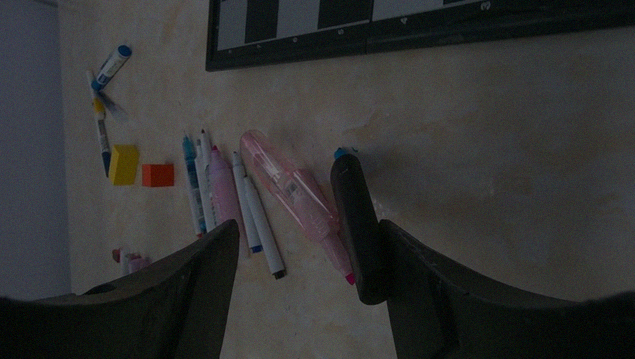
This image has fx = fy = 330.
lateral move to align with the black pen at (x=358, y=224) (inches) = 0.8 right
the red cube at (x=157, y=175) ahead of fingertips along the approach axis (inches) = 5.8
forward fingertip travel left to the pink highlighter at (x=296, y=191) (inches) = 1.9
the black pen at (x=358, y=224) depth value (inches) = 5.5
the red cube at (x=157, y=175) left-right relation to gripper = left
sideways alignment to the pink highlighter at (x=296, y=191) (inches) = 0.4 left
